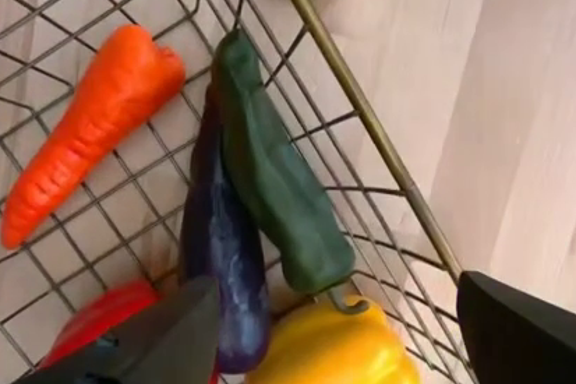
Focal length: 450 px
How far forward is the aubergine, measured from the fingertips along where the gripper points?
8.7 centimetres
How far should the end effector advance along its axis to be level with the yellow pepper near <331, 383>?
7.0 centimetres
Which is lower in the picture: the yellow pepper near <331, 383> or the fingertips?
the yellow pepper near <331, 383>
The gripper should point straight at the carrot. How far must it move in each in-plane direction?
left 11.7 centimetres, then up 2.6 centimetres
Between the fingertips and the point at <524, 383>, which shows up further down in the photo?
the point at <524, 383>
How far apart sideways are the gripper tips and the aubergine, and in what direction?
left 4.4 centimetres
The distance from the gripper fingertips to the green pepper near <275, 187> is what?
9.8 centimetres
